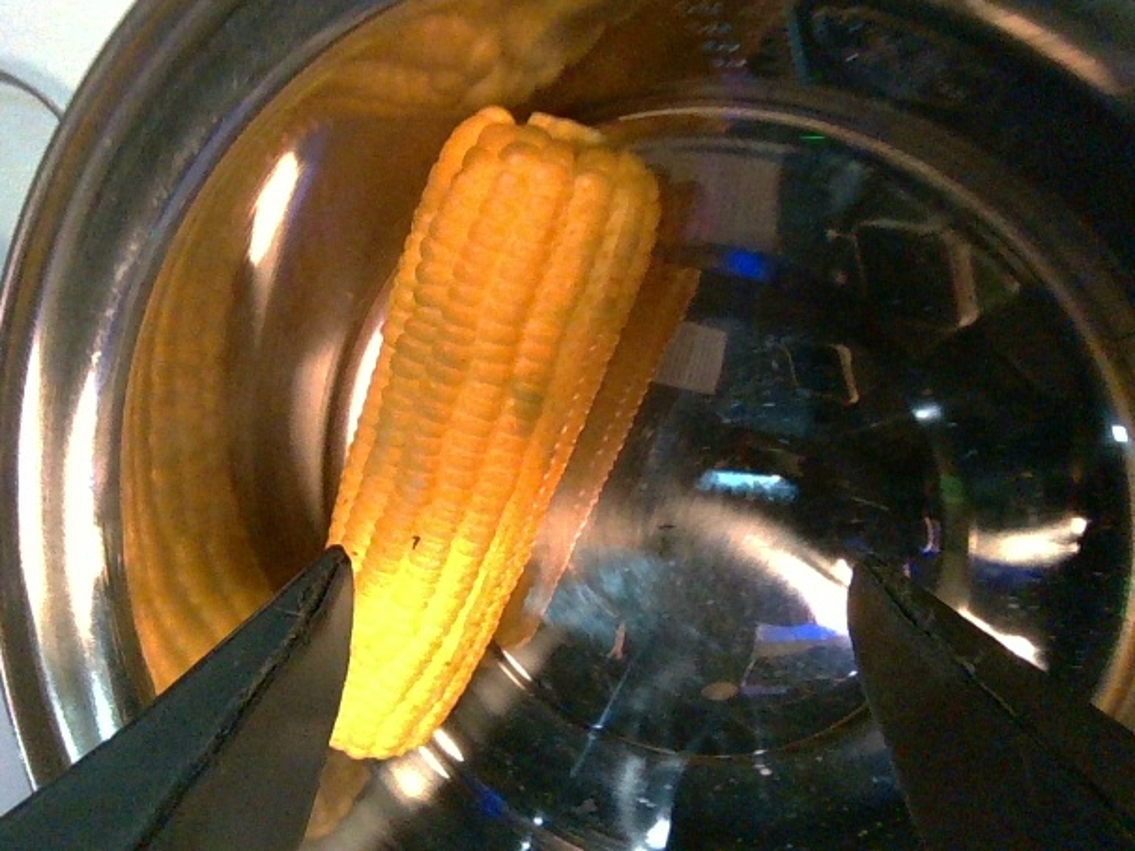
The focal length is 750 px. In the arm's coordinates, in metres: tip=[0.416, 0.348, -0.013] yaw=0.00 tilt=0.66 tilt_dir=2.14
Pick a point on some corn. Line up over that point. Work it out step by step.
Corn: pixel (500, 421)
Going straight down, the gripper lands at: (715, 506)
Offset right in the picture ~ -0.037 m
Offset up in the picture ~ 0.021 m
Picture right, in the arm's axes = (cos(yaw), sin(yaw)) = (cos(0.00), sin(0.00)) = (1.000, 0.000)
Picture up, in the arm's axes = (-sin(yaw), cos(yaw)) = (0.000, 1.000)
Move = offset right * picture right + offset up * picture up = -0.037 * (1.000, 0.000) + 0.021 * (0.000, 1.000) = (-0.037, 0.021) m
New position = tip + move = (0.416, 0.348) + (-0.037, 0.021) = (0.379, 0.369) m
Length of the move = sqrt((-0.037)**2 + 0.021**2) = 0.043 m
Lined up before the move (within 0.02 m)? 0.043 >= 0.02, so no
